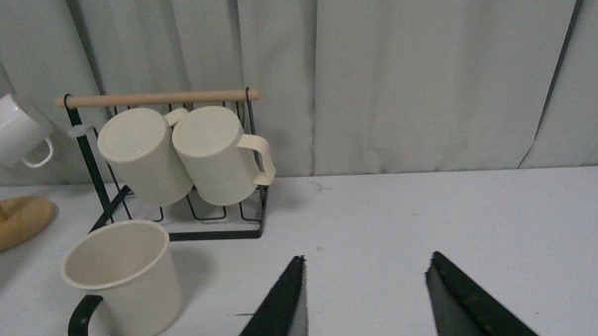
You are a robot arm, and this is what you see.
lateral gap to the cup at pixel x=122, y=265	Left: 21.6 cm.
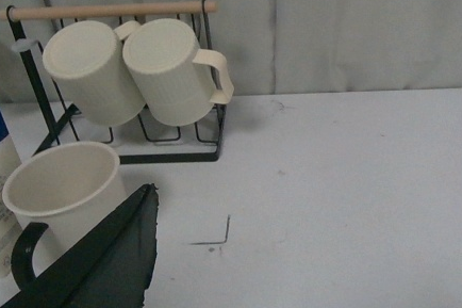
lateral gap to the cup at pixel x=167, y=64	Left: 11.6 cm.
